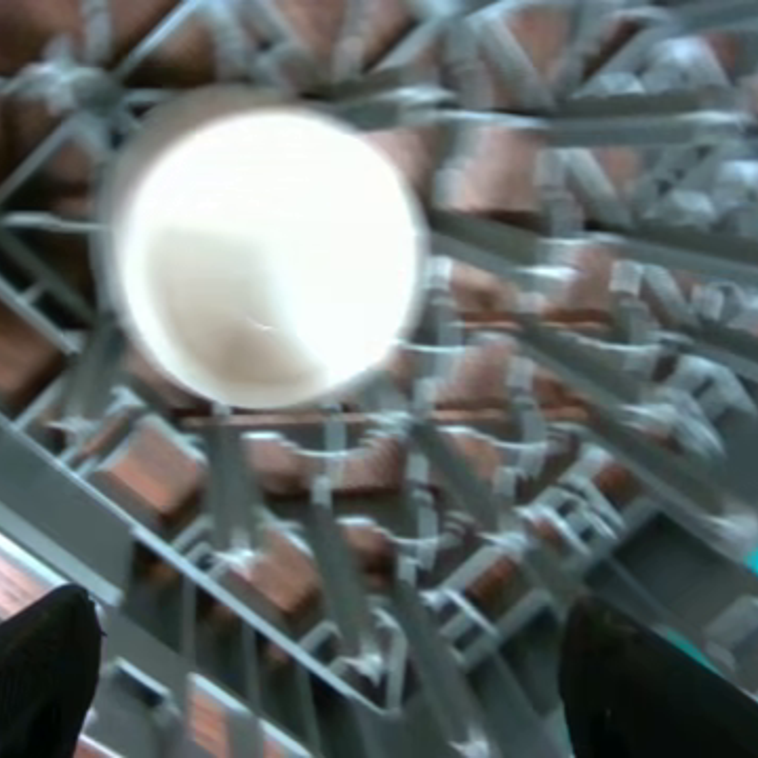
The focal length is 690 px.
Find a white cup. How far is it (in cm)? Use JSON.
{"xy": [268, 251], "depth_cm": 12.4}
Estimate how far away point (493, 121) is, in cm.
21.5
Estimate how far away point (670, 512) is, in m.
0.28
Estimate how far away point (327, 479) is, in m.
0.26
